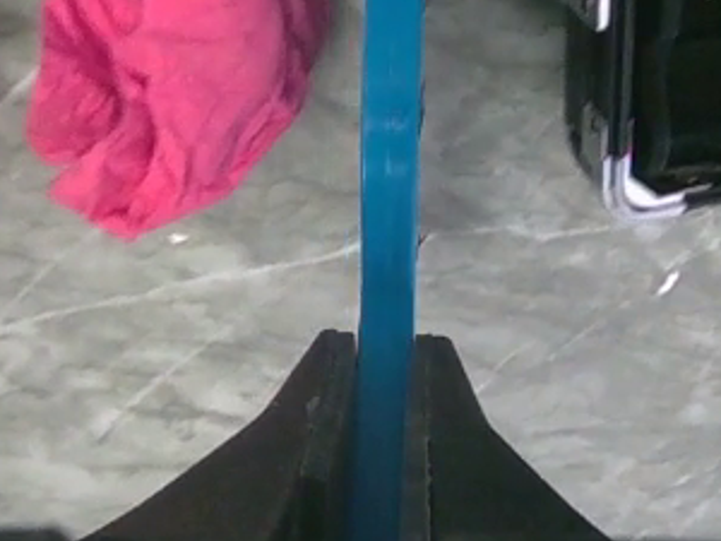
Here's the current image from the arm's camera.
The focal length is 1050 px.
Prompt: Measure the pink wad at column 179, row 39 to point column 604, row 39, straight line. (Unit: cm)
Response: 7.8 cm

Prompt: Which one is more in the foreground, point column 318, row 400 or the pink wad at column 179, row 39?
Response: point column 318, row 400

Prompt: am i right that point column 587, row 306 is further from camera than point column 443, row 27
Response: yes

Prompt: Camera distance of point column 32, row 217? (Unit: cm)
Response: 23.5 cm

Prompt: distance from camera to point column 604, row 39? (Unit: cm)
Response: 19.3 cm

Prompt: Tell me the distance from the camera to point column 450, row 104. (Unit: cm)
Response: 23.6 cm

Prompt: what is distance of point column 474, row 111 to the camera
(Unit: cm)
Response: 23.8 cm

